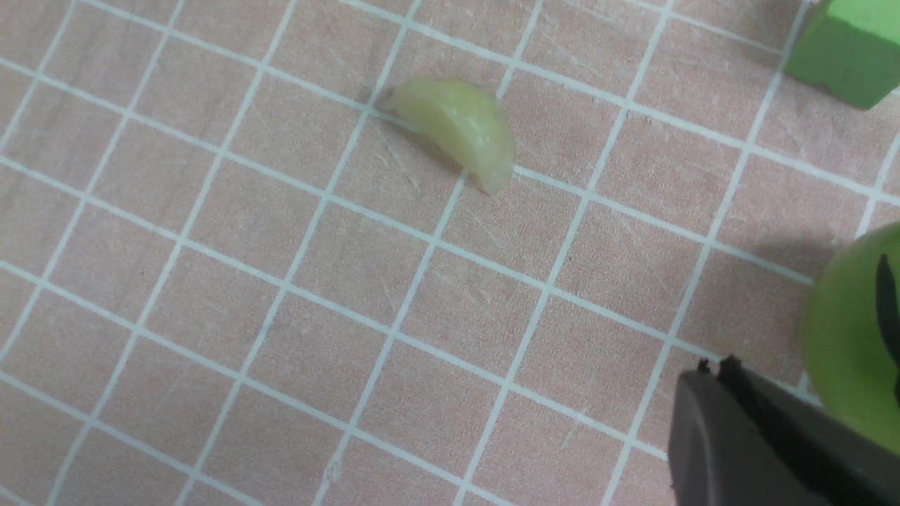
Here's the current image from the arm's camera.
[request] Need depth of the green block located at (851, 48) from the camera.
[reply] 22.1 centimetres
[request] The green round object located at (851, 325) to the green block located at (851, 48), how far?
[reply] 10.3 centimetres
